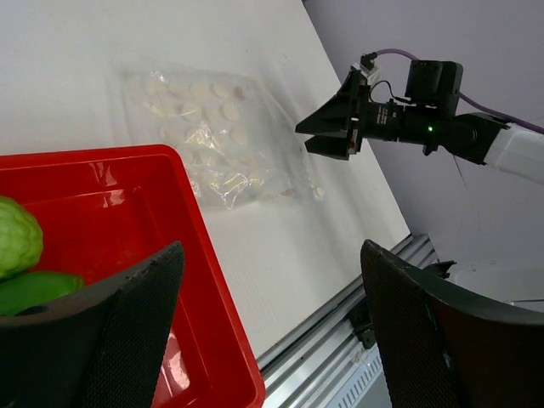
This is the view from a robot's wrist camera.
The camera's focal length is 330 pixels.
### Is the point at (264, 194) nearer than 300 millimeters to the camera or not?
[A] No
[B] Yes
A

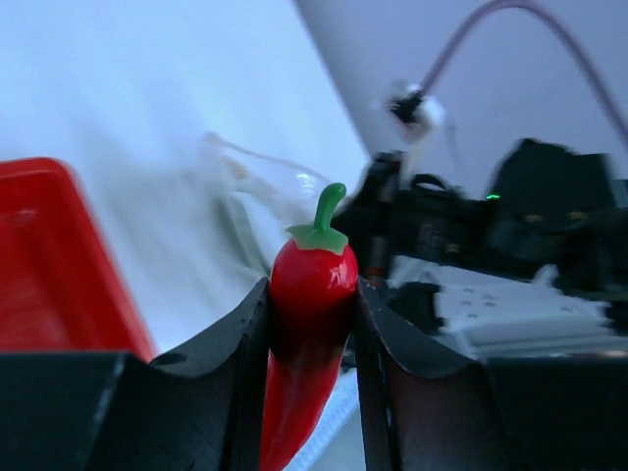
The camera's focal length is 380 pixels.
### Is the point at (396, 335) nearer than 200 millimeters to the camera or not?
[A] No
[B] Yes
B

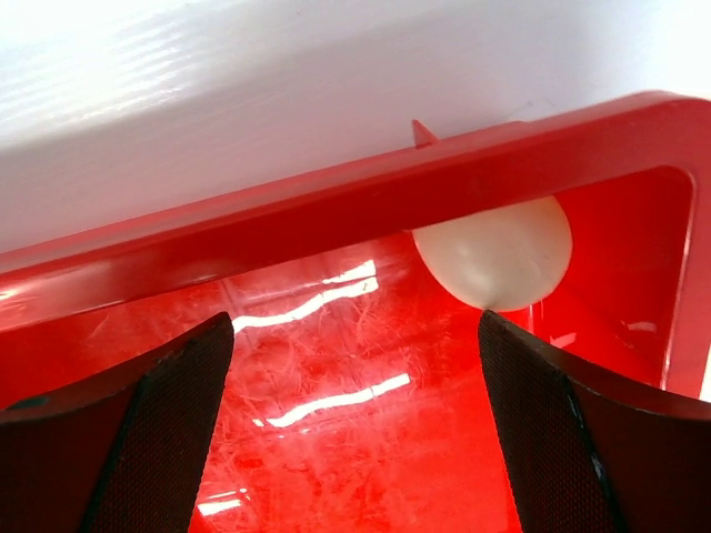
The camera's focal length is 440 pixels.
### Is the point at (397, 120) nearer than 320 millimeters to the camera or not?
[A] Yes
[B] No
A

